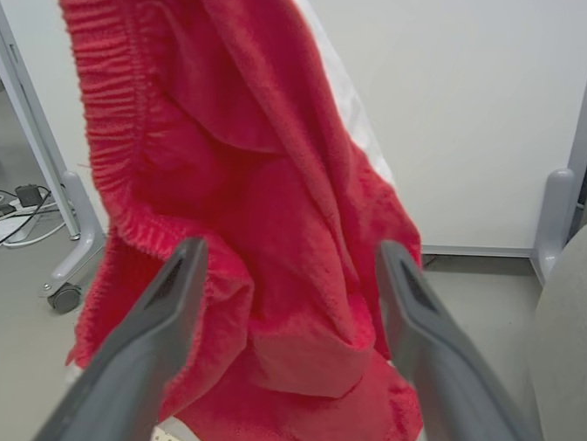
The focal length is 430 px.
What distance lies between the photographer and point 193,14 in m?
0.115

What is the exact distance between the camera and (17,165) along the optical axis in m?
1.657

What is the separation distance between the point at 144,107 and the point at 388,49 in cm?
60.1

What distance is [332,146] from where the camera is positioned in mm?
129

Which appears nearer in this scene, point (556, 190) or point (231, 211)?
point (231, 211)

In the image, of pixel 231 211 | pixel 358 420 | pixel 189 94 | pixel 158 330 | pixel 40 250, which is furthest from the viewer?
pixel 40 250

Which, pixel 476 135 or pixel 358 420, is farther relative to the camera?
pixel 476 135

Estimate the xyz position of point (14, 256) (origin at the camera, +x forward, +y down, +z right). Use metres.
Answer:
(1.105, 0.094, -0.735)

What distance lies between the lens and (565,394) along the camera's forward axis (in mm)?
390

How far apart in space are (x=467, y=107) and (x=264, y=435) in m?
0.617

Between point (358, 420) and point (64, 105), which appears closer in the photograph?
point (358, 420)

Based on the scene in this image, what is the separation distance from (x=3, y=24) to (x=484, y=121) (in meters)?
0.857

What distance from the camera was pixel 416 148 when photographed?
2.354ft

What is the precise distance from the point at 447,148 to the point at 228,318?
2.105 feet

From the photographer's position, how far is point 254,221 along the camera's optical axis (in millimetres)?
145

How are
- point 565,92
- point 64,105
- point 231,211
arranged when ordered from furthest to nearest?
point 64,105 > point 565,92 > point 231,211

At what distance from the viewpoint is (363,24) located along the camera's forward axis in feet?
2.080

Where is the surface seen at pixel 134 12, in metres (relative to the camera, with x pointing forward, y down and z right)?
(0.108, -0.053, -0.040)

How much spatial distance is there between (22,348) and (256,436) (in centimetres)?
82.3

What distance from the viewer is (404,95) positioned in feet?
2.214

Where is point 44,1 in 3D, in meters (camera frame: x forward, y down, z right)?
(0.720, -0.375, -0.426)

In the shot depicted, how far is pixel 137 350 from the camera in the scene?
7.4cm

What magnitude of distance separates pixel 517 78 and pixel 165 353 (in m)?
0.692
